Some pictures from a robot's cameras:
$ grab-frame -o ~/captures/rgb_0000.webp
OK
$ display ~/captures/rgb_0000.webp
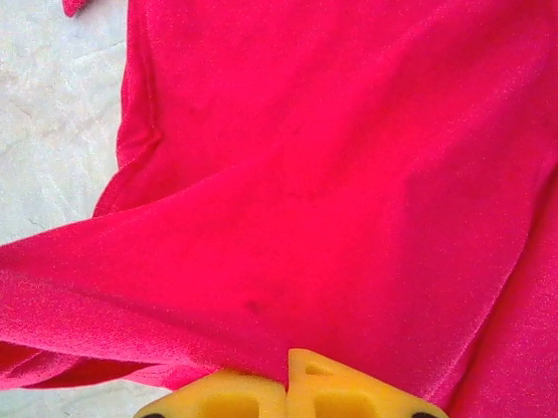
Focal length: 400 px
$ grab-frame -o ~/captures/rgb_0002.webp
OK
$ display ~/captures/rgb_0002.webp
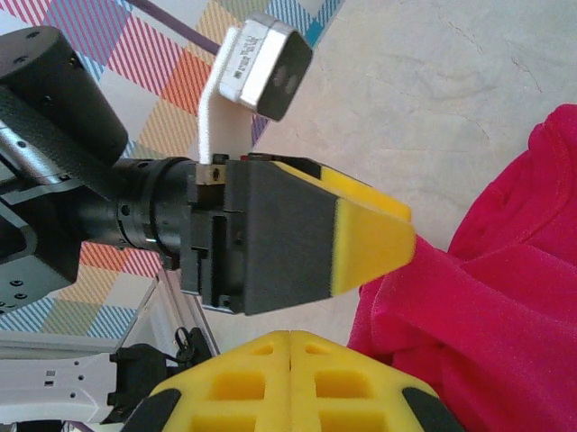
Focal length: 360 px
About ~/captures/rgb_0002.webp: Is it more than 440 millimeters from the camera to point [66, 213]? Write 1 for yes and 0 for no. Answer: 0
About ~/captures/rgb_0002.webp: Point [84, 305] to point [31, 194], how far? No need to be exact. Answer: 622 millimeters
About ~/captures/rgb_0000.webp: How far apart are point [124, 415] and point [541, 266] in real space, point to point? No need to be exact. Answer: 300 millimeters
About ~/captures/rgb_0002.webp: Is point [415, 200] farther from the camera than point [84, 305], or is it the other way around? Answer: point [84, 305]
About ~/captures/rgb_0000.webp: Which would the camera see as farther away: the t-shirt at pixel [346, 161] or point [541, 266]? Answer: the t-shirt at pixel [346, 161]
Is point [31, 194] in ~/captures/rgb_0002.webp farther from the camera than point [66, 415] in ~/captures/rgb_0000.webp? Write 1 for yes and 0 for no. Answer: 0
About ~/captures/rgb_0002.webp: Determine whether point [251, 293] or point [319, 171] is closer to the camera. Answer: point [251, 293]
